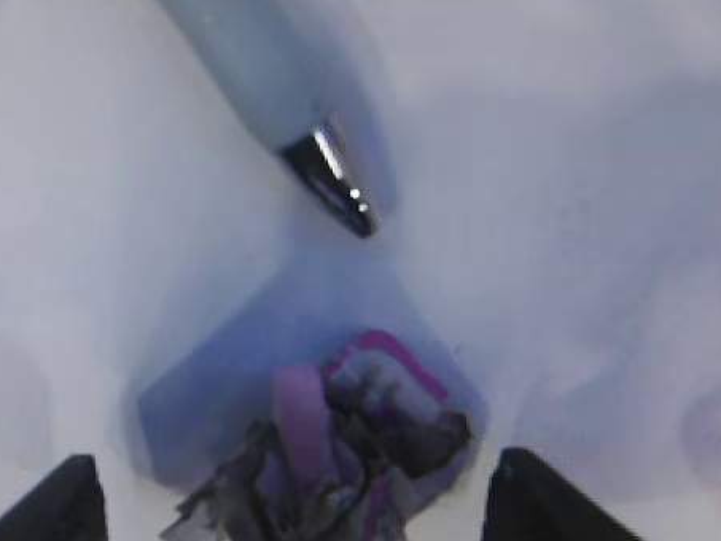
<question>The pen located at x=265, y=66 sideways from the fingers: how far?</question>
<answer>left: 0.3 centimeters</answer>
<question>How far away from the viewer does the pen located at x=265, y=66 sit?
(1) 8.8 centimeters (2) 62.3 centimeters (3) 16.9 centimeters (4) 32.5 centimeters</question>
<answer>(1)</answer>
